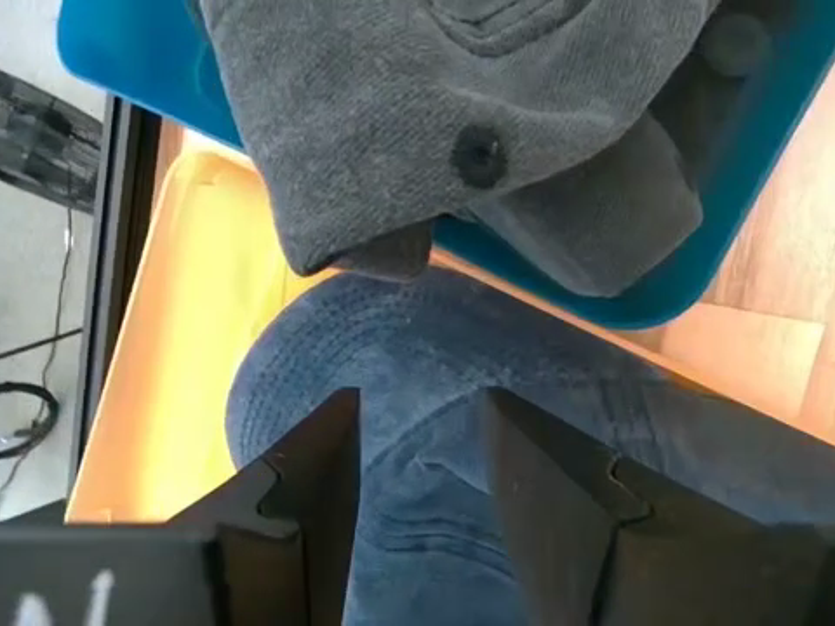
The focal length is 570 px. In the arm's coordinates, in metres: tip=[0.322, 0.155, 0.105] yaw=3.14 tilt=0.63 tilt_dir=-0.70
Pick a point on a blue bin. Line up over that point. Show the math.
Blue bin: at (134, 49)
Spot straight below the gripper: (550, 379)
Error right in the image ~ -0.154 m
Error up in the image ~ 0.137 m
Image right, in the arm's axes = (cos(yaw), sin(yaw)) = (cos(3.14), sin(3.14)) = (-1.000, 0.002)
Image up, in the arm's axes = (-sin(yaw), cos(yaw)) = (-0.002, -1.000)
Move = error right * image right + error up * image up = -0.154 * (-1.000, 0.002) + 0.137 * (-0.002, -1.000) = (0.154, -0.137) m
New position = tip + move = (0.322, 0.155) + (0.154, -0.137) = (0.476, 0.018) m
Length of the move = sqrt(0.154**2 + (-0.137)**2) = 0.206 m
Already lined up (within 0.02 m)? 0.206 >= 0.02, so no
